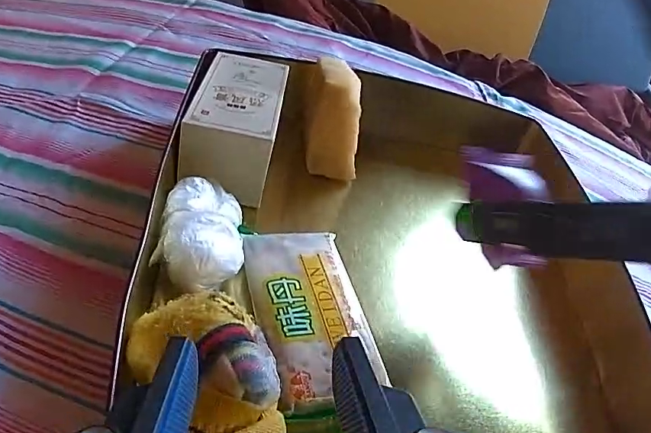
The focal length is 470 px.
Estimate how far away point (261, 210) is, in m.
0.28
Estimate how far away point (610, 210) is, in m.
0.12
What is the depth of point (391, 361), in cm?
22.5
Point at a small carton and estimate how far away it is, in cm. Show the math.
Pixel: (229, 130)
Opposite edges: (185, 117), (275, 137)
Apparent span = √((275 - 185)² + (137 - 117)²) = 92 px
True span ≈ 5.0 cm
Depth = focal length × true span / apparent span = 470 × 5.0 / 92 = 25.5 cm
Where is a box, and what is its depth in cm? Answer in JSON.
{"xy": [543, 364], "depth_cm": 23.6}
